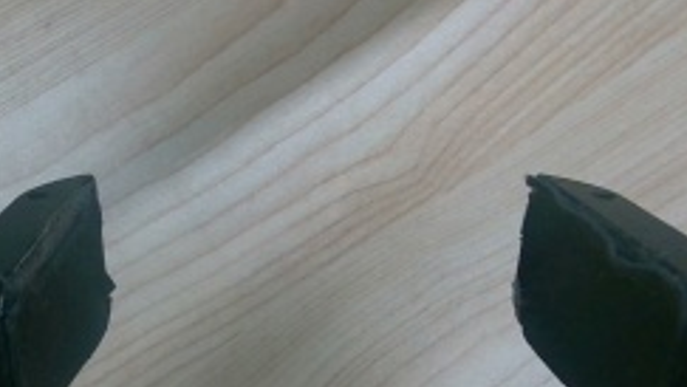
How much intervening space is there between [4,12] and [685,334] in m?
0.18

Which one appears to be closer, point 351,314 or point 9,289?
point 9,289

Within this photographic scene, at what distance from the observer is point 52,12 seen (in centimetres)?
17.2

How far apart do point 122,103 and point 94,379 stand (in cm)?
7.6

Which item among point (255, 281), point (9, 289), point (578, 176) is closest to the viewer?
point (9, 289)

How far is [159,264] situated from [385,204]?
2.48 inches

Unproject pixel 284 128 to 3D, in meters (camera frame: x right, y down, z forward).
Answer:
(-0.017, -0.018, 0.173)

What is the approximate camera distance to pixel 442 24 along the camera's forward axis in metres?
0.19

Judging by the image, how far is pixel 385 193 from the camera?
0.17m

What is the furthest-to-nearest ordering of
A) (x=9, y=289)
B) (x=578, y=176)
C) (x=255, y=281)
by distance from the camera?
(x=578, y=176) > (x=255, y=281) > (x=9, y=289)

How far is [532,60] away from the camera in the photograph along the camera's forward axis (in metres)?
0.19

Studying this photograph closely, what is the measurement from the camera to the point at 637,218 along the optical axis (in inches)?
3.64

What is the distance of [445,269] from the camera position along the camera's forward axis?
16.8 centimetres

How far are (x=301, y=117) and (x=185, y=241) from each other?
48mm

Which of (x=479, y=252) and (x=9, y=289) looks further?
(x=479, y=252)

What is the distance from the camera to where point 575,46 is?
0.19 meters

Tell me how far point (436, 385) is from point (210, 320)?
61 millimetres

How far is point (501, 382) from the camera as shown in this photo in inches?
6.37

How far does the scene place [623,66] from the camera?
19.4cm

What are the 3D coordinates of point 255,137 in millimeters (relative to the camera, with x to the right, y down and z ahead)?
(-25, -16, 171)

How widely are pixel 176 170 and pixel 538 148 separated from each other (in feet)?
0.33

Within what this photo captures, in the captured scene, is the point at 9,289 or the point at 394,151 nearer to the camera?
the point at 9,289

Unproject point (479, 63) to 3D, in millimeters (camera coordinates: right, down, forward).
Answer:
(39, -38, 187)
